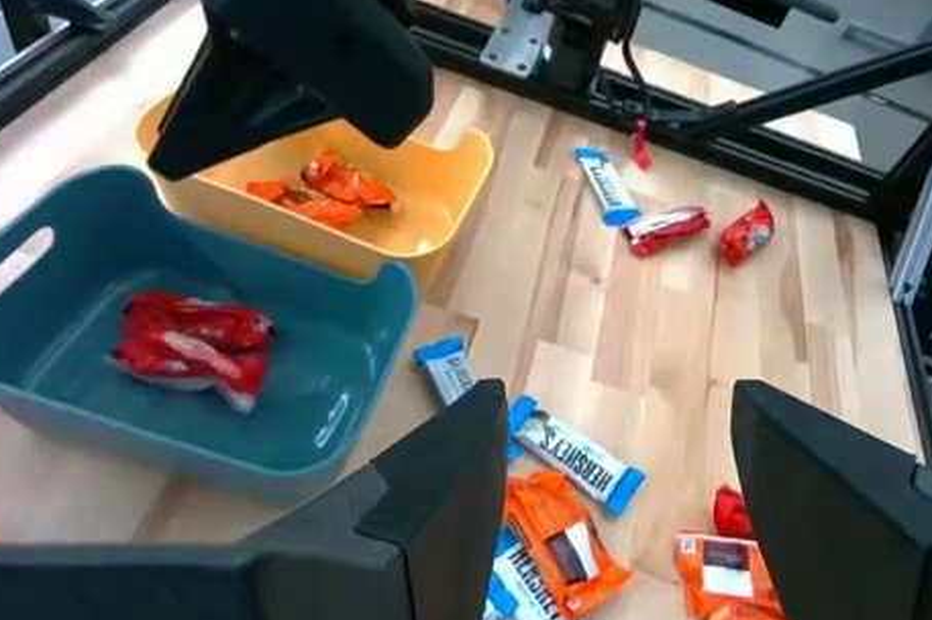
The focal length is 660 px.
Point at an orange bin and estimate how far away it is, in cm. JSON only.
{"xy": [437, 176], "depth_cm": 50.9}
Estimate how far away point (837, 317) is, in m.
0.589
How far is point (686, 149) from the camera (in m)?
0.675
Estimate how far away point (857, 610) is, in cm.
7.0
